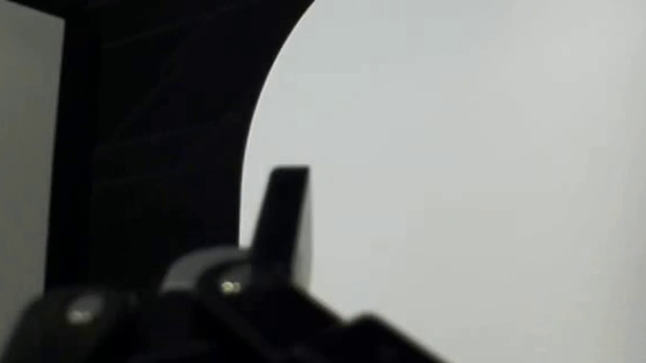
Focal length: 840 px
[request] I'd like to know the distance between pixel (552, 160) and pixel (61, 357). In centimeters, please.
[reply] 33.6
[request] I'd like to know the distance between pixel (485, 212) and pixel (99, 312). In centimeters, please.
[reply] 33.3
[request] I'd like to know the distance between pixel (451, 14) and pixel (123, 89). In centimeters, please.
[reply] 143.3
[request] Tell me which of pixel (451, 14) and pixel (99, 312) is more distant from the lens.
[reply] pixel (451, 14)
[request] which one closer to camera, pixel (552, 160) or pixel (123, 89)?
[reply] pixel (552, 160)
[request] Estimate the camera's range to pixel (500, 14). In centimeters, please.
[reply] 43.0
